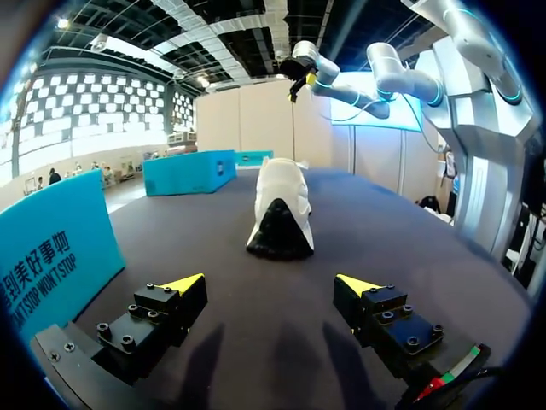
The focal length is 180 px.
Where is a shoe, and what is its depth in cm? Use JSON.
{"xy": [280, 212], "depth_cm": 20.1}
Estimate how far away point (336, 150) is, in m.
2.21
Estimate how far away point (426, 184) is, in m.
2.04
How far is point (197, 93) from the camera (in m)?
6.58
